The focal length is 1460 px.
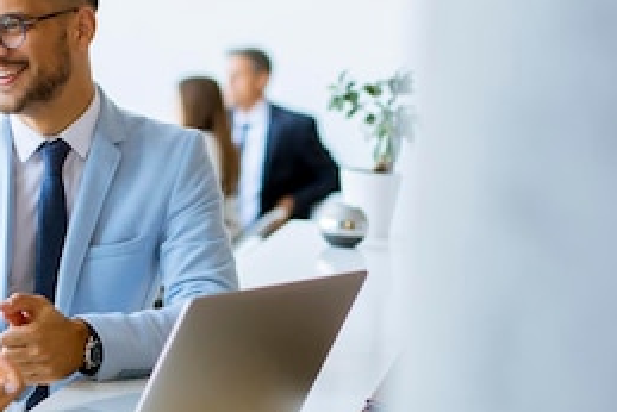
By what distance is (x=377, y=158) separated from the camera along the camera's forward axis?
4.89 metres

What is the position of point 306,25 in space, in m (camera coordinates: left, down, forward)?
(0.02, -1.25, 10.11)

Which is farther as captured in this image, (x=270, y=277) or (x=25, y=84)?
(x=270, y=277)

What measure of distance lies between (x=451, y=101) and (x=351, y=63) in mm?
9380

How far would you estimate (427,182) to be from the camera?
2.55 ft

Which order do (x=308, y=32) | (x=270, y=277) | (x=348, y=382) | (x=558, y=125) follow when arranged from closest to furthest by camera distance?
(x=558, y=125) < (x=348, y=382) < (x=270, y=277) < (x=308, y=32)

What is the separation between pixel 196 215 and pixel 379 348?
482mm

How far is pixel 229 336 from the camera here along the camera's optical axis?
203cm

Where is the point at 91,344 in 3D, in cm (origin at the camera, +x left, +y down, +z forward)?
(39, 25, 260)

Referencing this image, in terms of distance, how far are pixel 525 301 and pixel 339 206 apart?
3762 mm

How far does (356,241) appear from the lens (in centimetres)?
446

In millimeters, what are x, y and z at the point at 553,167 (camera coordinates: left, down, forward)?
(-123, -19, 739)

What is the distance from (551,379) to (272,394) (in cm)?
153

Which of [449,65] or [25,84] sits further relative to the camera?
[25,84]

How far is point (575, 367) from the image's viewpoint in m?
0.75

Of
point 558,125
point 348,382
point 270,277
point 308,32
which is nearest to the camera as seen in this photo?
point 558,125

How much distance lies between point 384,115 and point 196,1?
18.1ft

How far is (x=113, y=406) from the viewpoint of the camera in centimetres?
248

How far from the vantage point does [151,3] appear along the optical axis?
1018 centimetres

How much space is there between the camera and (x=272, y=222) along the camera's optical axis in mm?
7400

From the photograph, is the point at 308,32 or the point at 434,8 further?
the point at 308,32

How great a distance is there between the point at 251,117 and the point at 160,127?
16.2 feet

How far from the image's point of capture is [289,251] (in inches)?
171
